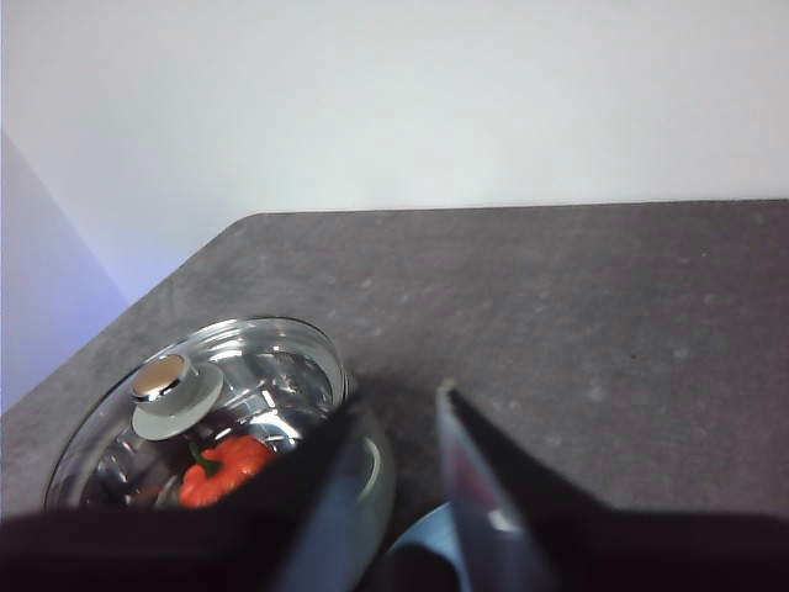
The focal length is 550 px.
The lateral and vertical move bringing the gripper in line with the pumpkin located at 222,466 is 14.0 centimeters left and 20.9 centimeters down.
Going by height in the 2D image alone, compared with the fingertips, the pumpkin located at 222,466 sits lower.
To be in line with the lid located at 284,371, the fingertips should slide 11.0 centimeters left.
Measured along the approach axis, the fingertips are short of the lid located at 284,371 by 33.6 centimeters.
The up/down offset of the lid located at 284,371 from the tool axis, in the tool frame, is 17.9 centimeters down.
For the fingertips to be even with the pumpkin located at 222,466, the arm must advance 24.0 centimeters.
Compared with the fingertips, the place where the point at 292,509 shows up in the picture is lower.
